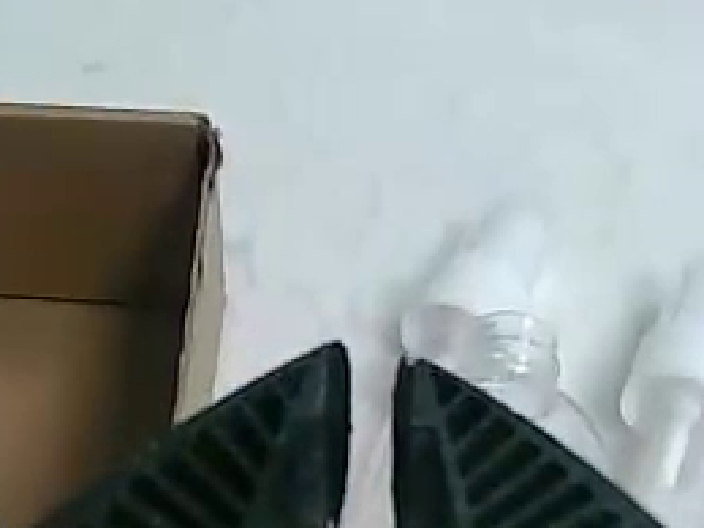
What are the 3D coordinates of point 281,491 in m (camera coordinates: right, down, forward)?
(-0.007, 0.022, 0.121)

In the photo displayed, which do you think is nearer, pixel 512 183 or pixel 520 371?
pixel 520 371

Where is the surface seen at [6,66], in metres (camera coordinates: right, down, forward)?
(-0.100, -0.058, 0.362)

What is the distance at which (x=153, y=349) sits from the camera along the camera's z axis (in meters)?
0.284

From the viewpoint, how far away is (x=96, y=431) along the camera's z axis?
271 mm

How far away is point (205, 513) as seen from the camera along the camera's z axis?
0.366ft

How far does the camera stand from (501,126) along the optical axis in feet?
1.130

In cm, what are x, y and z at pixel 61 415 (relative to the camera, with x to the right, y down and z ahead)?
(-6.3, 3.3, 27.3)

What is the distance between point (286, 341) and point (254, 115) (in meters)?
0.084

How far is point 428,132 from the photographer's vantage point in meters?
0.342

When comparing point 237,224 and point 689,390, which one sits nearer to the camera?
point 689,390

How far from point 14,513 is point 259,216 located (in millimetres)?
98

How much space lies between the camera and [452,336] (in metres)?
0.278

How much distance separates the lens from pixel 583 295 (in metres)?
0.300

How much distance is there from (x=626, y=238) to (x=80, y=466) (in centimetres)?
14.6

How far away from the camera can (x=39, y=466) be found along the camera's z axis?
10.44 inches

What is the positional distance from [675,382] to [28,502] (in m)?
0.139

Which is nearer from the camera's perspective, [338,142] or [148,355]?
[148,355]

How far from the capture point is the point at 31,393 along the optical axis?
0.277 metres
